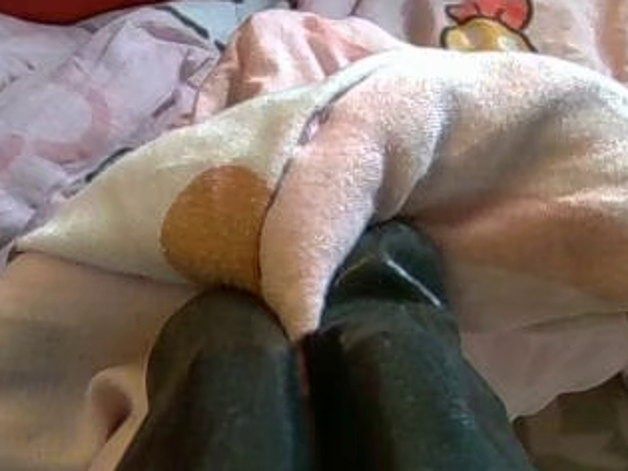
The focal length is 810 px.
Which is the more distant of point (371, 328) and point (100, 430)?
Depth comparison of point (371, 328) and point (100, 430): the farther is point (100, 430).
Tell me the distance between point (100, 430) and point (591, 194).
Point (100, 430) and point (591, 194) are 73 mm apart.
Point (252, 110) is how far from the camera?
In camera coordinates, point (252, 110) has a depth of 97 mm.
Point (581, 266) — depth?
Point (581, 266) lies at roughly 106 mm from the camera.
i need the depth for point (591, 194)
The distance from the camera to point (591, 194) is 106 mm.
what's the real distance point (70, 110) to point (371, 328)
Measured point to point, point (70, 110) and point (371, 328) are 372 mm apart.
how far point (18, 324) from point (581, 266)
Taking depth into account, point (18, 324) and point (581, 266) are 76 mm apart.
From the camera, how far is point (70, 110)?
The distance from the camera to point (70, 110) is 417 mm.
